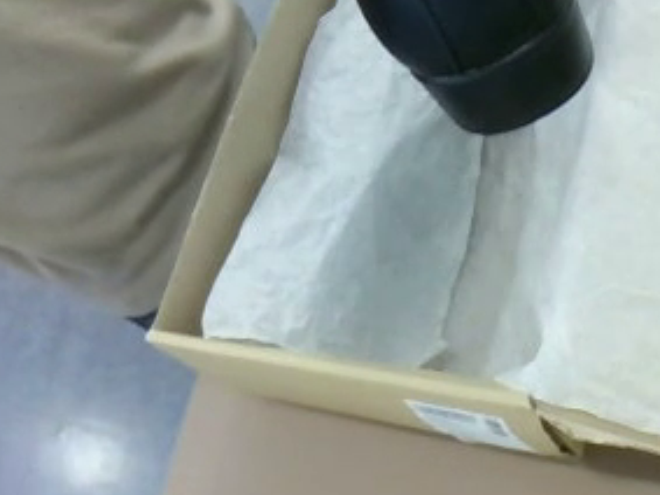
the surface at (619, 66) or the surface at (490, 31) nearer to camera
Answer:
The surface at (490, 31).
Judging from the image, how far is the surface at (427, 479) from the surface at (54, 258)?
Answer:
41.0 cm.
From the camera's point of view, which is nearer: the surface at (8, 423) or the surface at (54, 258)?
Answer:
The surface at (54, 258).
Please compare the surface at (591, 213) and the surface at (427, 479) and say which is nearer to the camera.
Answer:
The surface at (591, 213).
I'd like the distance from the camera to the surface at (12, 36).
Answer:
59.7 cm.
Determine the distance from the surface at (619, 66) to the surface at (591, 213).
Answer:
8.2 cm.
distance the surface at (8, 423) and the surface at (12, 36)
Answer:
162.8 cm.
